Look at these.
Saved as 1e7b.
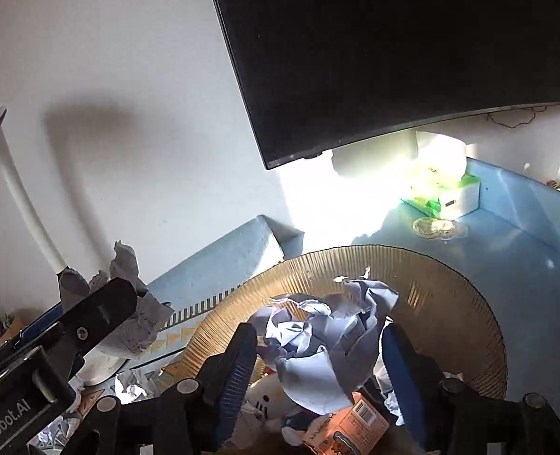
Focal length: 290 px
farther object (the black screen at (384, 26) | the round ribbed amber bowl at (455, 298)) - The black screen.
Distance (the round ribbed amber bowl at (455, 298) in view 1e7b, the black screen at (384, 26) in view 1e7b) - 34.6 cm.
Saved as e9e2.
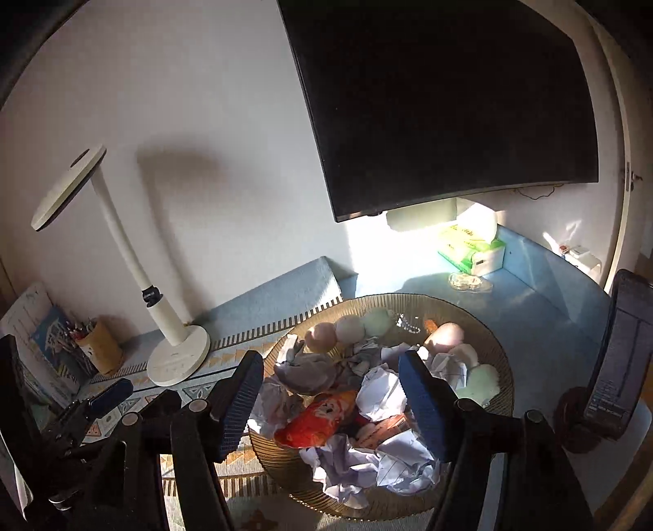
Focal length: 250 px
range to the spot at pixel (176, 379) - 36.1 cm.
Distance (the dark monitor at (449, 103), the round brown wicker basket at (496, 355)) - 37.3 cm.
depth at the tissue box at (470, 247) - 41.7 cm.
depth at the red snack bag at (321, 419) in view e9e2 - 18.8 cm.
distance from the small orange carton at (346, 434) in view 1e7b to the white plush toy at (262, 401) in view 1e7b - 7.5 cm.
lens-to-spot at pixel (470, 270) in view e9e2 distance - 42.3 cm.
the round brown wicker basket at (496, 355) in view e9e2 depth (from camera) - 20.8 cm.
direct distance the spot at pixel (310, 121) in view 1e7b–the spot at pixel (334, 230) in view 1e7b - 21.5 cm.
